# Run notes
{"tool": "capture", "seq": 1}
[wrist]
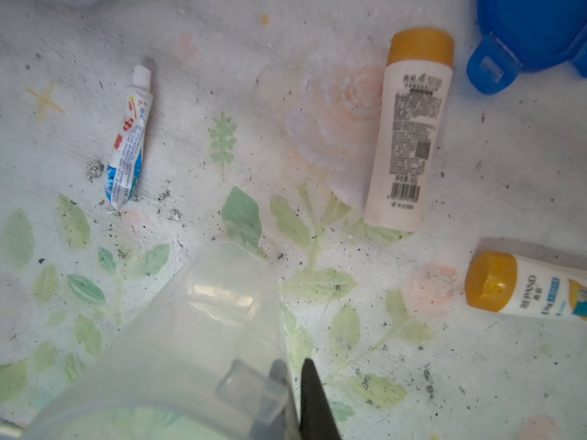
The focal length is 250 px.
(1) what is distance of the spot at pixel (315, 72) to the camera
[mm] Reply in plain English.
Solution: Looking through the camera, the spot at pixel (315, 72) is about 193 millimeters away.
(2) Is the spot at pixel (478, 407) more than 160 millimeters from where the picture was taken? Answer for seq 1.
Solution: yes
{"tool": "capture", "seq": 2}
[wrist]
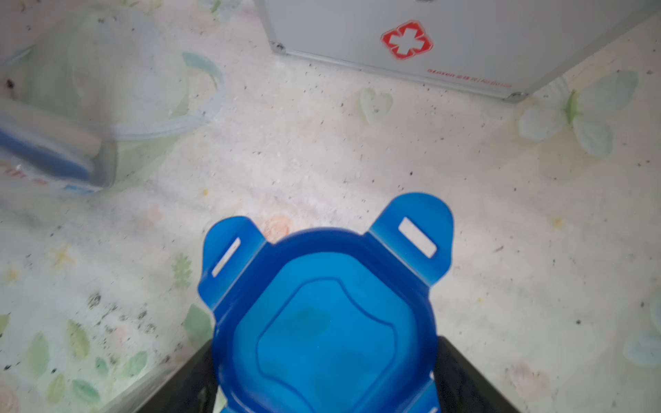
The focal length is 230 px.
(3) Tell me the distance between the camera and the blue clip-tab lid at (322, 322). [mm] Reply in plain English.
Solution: Measured from the camera, the blue clip-tab lid at (322, 322) is 85 millimeters away.
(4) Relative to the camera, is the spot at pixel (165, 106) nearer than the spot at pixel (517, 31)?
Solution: no
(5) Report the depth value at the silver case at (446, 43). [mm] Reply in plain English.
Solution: The silver case at (446, 43) has a depth from the camera of 182 millimeters.
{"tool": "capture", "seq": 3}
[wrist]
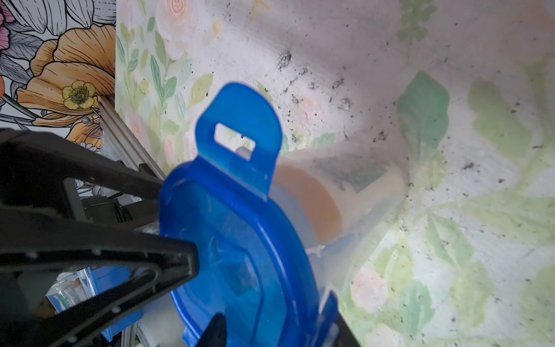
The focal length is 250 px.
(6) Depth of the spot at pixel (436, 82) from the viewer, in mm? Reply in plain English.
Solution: The distance between the lens and the spot at pixel (436, 82) is 162 millimeters.
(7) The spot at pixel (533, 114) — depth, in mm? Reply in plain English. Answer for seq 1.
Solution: The camera's distance to the spot at pixel (533, 114) comes out to 192 millimeters.
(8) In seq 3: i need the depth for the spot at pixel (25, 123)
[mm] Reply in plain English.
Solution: The spot at pixel (25, 123) has a depth from the camera of 488 millimeters.
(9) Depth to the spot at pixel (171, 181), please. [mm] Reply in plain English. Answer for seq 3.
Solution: Relative to the camera, the spot at pixel (171, 181) sits at a depth of 104 millimeters.
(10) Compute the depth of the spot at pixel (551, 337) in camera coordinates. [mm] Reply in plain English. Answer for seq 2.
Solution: The camera is separated from the spot at pixel (551, 337) by 230 millimeters.
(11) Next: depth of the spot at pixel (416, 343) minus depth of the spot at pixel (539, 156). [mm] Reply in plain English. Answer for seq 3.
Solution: The spot at pixel (416, 343) sits deeper in the scene than the spot at pixel (539, 156), by 66 millimeters.
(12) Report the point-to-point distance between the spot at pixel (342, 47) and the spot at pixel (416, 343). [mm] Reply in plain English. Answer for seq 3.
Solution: The estimated distance from the spot at pixel (416, 343) to the spot at pixel (342, 47) is 229 millimeters.
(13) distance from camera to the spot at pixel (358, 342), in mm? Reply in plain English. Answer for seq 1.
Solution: The camera's distance to the spot at pixel (358, 342) comes out to 214 millimeters.
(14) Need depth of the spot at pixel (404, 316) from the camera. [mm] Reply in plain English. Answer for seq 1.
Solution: The camera's distance to the spot at pixel (404, 316) comes out to 211 millimeters.
